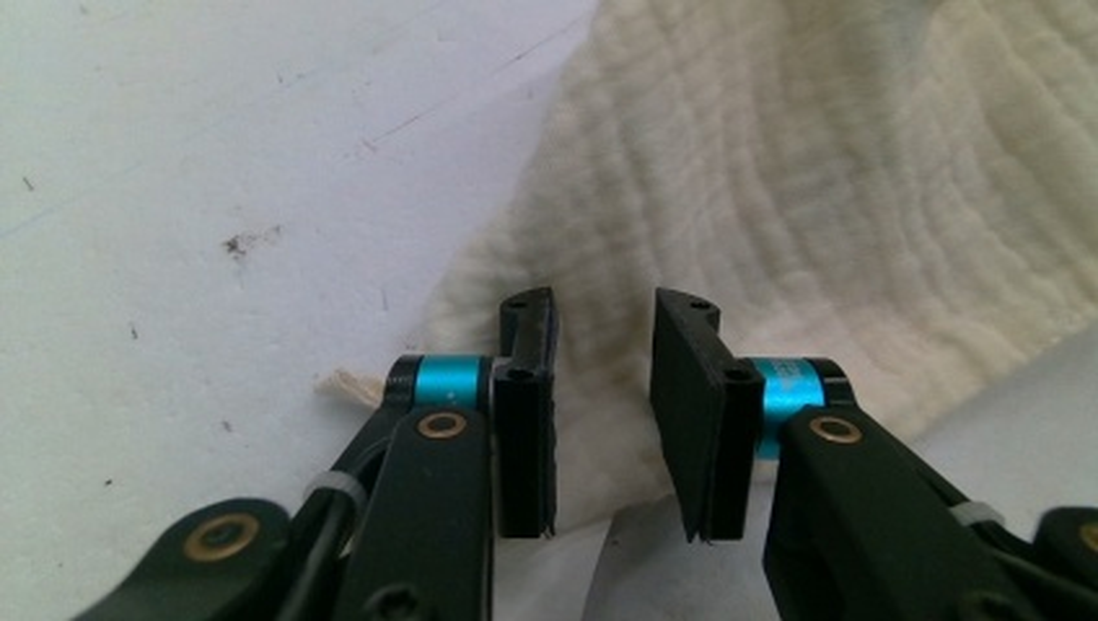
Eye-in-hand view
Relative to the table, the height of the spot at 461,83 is 0 cm.
